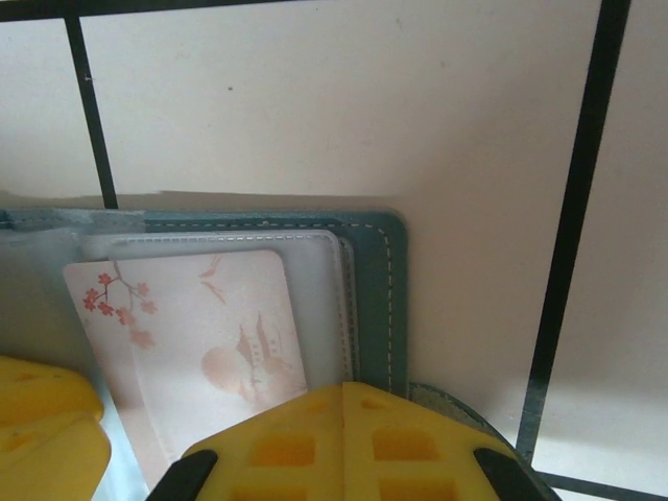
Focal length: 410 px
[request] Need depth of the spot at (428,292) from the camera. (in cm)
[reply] 8.5 centimetres
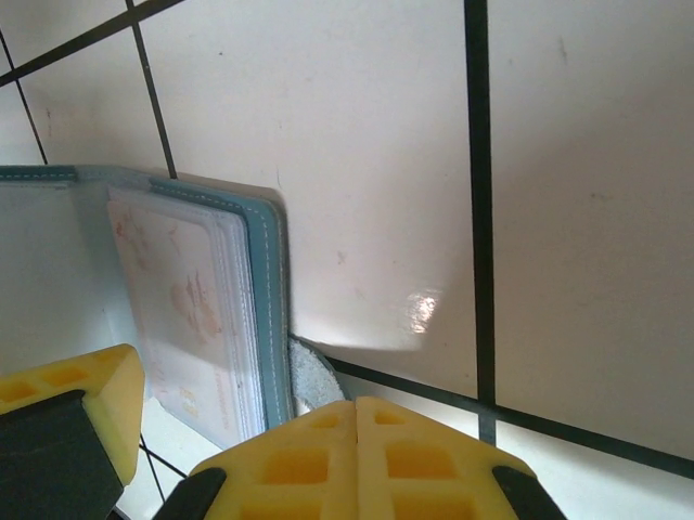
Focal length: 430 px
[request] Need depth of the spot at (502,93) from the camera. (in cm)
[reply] 7.1 centimetres
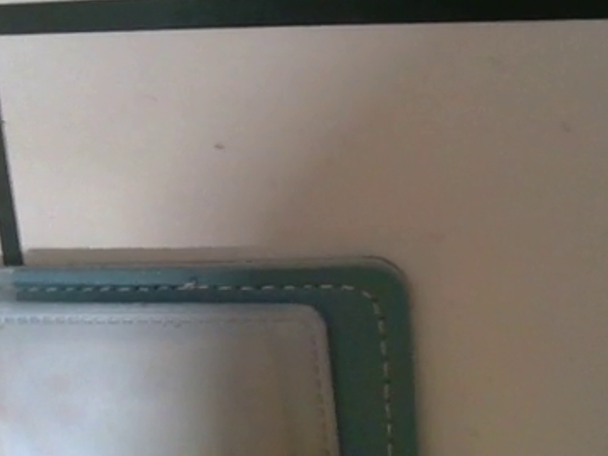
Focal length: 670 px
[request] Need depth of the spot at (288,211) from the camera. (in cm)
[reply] 8.6 centimetres
